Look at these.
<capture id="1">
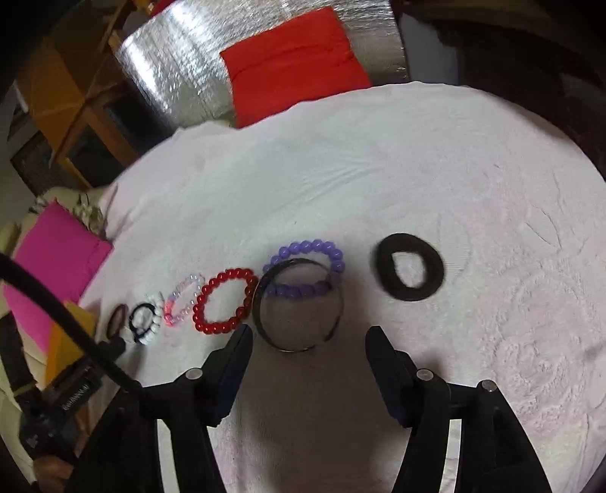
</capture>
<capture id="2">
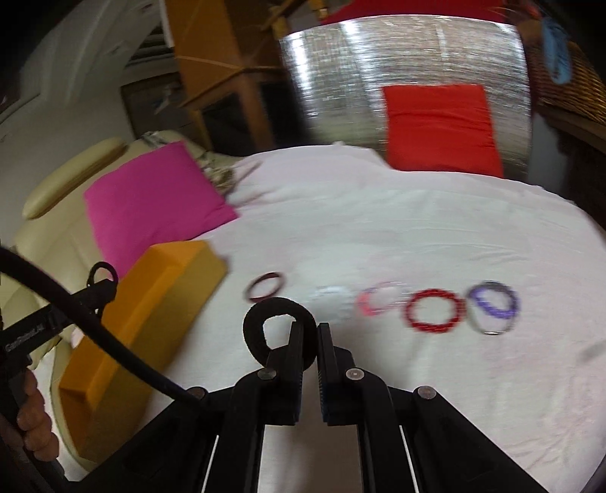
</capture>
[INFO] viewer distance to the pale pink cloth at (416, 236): 31.4cm.
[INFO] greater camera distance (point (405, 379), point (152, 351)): Point (152, 351).
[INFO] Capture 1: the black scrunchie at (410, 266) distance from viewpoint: 14.4cm.
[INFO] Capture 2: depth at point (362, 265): 29.7cm.
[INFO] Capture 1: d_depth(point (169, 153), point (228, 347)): 36.4cm.
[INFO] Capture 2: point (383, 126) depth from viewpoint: 79.1cm.
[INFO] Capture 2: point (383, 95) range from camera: 69.1cm.
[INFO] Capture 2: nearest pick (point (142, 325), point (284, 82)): Point (142, 325).
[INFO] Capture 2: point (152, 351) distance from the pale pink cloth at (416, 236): 39.0cm.
